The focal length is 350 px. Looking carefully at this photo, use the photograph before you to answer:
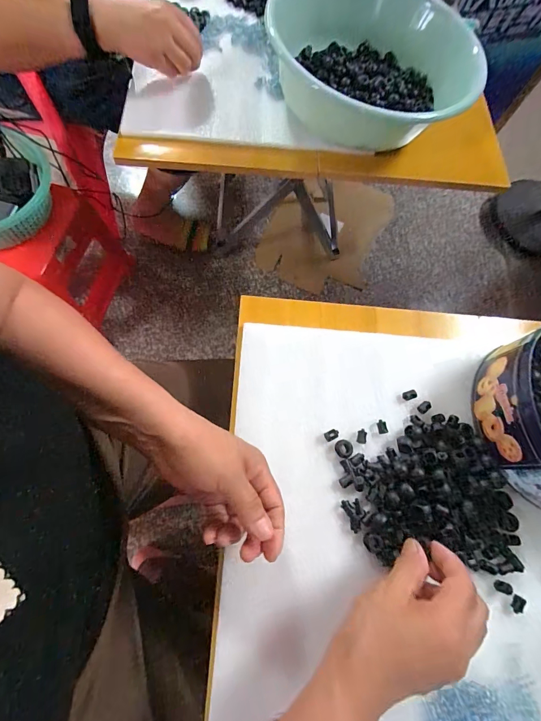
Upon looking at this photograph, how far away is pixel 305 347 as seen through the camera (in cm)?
39.9

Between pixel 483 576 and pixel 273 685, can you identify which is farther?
pixel 483 576

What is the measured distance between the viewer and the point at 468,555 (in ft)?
1.16

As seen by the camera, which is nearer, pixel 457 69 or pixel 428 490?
pixel 428 490

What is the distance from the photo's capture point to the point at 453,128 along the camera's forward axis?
0.66 m

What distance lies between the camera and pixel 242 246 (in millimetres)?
1031

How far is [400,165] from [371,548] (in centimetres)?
72.1

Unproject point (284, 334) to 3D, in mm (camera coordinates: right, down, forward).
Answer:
(15, -32, 405)

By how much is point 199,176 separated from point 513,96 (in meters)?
1.07

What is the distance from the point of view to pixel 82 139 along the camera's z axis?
0.75 meters

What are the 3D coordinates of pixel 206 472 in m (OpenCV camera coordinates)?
(-0.051, 0.086, 0.278)

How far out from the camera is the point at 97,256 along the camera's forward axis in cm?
94.4

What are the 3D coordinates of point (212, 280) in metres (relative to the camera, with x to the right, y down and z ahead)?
(-0.173, -0.239, 1.019)

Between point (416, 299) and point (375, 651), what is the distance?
3.606 ft

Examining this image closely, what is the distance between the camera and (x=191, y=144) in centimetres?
49.6

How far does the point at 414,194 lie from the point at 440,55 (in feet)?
2.19

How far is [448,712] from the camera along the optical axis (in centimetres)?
31.7

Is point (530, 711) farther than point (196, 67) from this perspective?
No

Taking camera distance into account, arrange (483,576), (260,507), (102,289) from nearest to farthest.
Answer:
(260,507), (483,576), (102,289)

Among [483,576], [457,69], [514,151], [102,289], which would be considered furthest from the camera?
[514,151]

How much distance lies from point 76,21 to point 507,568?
0.82 meters

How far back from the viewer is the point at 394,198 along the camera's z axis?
3.777ft

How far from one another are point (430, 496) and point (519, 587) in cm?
11.5
